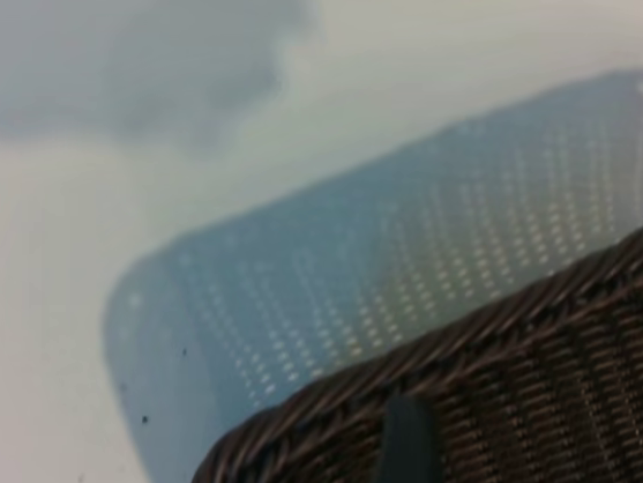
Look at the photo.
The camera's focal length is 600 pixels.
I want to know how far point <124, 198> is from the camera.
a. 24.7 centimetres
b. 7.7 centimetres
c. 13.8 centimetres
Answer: a. 24.7 centimetres
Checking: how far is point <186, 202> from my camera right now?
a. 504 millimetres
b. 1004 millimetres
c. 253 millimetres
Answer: c. 253 millimetres
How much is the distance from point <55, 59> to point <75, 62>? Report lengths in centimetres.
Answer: 0.7 centimetres
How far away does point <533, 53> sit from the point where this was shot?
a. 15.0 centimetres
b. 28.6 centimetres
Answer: b. 28.6 centimetres
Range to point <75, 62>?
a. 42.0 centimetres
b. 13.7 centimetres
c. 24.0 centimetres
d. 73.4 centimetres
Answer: c. 24.0 centimetres
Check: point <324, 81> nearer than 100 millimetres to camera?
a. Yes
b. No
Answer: b. No
